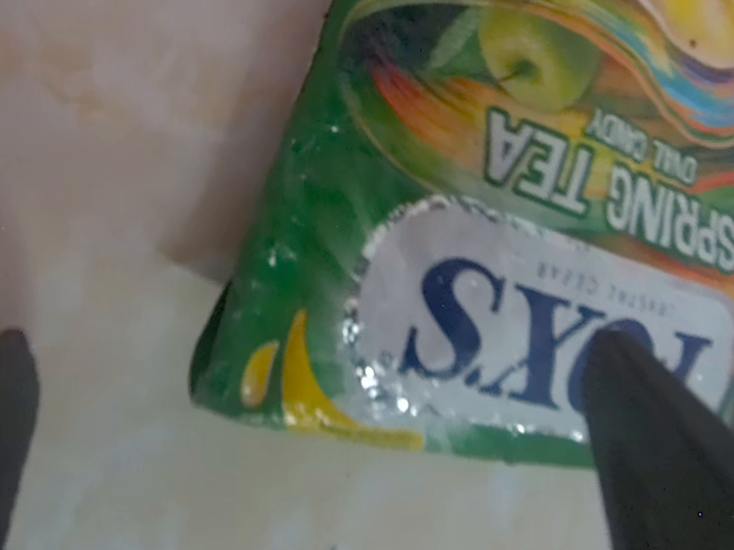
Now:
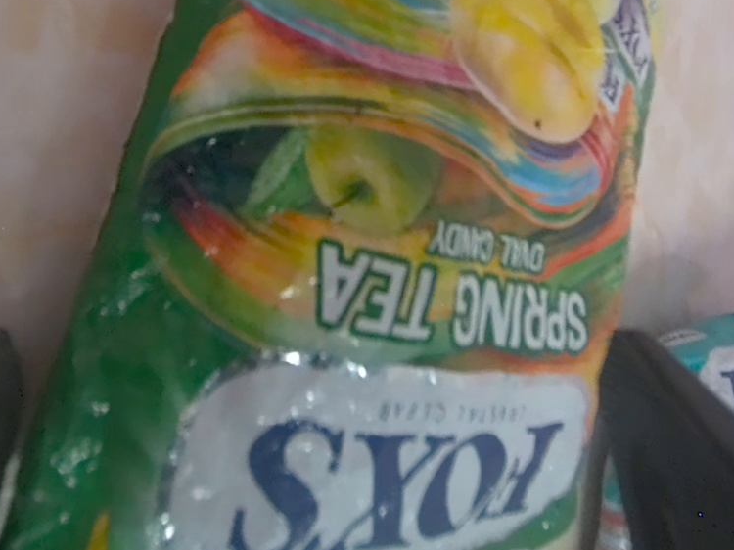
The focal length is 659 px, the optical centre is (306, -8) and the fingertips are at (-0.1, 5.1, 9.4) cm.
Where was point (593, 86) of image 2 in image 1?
out of view
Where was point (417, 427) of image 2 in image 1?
[571, 294]
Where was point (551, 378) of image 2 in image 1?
[701, 288]
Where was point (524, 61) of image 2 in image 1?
out of view
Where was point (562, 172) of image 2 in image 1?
[716, 96]
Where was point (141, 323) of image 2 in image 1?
[335, 158]
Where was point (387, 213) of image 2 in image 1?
[549, 93]
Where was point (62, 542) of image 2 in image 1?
[270, 323]
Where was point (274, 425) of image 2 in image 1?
[445, 260]
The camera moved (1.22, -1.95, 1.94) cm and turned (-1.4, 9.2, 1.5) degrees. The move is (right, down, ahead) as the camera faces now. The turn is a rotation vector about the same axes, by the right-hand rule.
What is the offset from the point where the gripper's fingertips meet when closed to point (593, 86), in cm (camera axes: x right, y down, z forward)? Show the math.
In image 1: out of view, so can't triangulate
Estimated depth ≈ 13.7 cm
Right of the camera ≈ 6.0 cm
Down from the camera ≈ 1.8 cm
Offset = (right, down, depth) - fingertips = (6.0, 1.8, 13.7) - (-0.1, 5.1, 9.4) = (6.1, -3.3, 4.3) cm
Would the fingertips close on that exact spot? no
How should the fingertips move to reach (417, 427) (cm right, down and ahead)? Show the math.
In image 1: (571, 294)
Lens distortion: small
With the camera's turn undone = (571, 294) rotated by (1.4, -9.2, -1.5) degrees = (460, 255)
Parallax in y = 255 - 427 = -172 px
Pixels from centre = 255 - (-8) = 263 px
Depth = (focal length · move down - pixels from centre · move ahead) / parallax = (659 · (-1.95) - 263 · 1.94) / (-172) = (-1285.05 - 510.22) / (-172) = -1795.27 / (-172) = 10.4 cm
Right of the camera ≈ 1.8 cm
Down from the camera ≈ 6.4 cm
Offset = (right, down, depth) - fingertips = (1.8, 6.4, 10.4) - (-0.1, 5.1, 9.4) = (1.9, 1.3, 1.0) cm
Would the fingertips close on that exact spot? maybe
